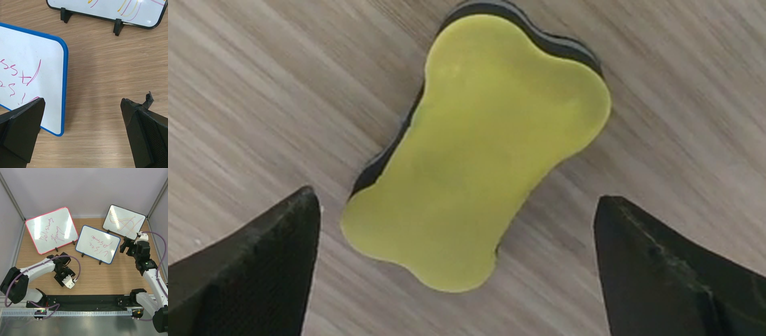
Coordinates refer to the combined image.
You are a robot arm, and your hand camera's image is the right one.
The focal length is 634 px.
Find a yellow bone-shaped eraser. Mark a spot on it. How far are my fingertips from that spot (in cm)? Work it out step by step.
Where the fingertips would meet: at (461, 203), depth ~ 14.9 cm
Yellow bone-shaped eraser: at (483, 146), depth ~ 13.4 cm
Forward = object depth - fingertip depth = 13.4 - 14.9 = -1.5 cm
Right of the fingertips ~ 0.5 cm
Down from the fingertips ~ -1.4 cm
Straight-line distance = sqrt(forward**2 + right**2 + down**2) = sqrt((-1.5)**2 + 0.5**2 + (-1.4)**2) = 2.1 cm
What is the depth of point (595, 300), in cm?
18.2
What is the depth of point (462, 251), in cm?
14.6
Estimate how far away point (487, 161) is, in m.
0.135
